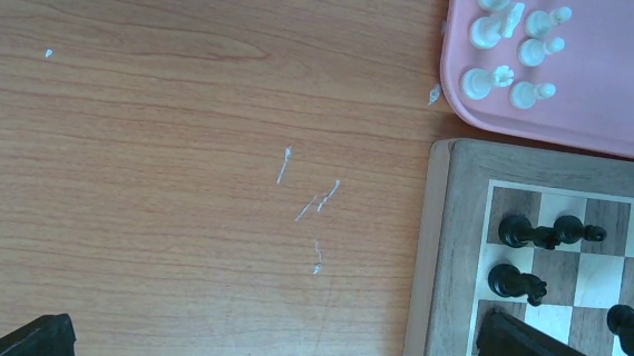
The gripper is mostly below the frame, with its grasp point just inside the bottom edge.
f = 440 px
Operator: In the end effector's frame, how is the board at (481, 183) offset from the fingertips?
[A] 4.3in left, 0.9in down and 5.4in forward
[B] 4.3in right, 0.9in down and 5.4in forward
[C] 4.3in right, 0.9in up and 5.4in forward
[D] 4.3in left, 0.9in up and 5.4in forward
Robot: [B]
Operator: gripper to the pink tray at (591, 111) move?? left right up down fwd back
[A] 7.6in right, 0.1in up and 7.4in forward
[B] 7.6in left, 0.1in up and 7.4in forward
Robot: [A]
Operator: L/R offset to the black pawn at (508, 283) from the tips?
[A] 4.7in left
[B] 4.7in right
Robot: [B]
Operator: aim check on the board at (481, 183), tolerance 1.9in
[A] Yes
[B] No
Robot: [B]
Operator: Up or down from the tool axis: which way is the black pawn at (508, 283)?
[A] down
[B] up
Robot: [A]
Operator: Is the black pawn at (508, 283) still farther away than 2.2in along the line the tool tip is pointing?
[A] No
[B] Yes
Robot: [B]
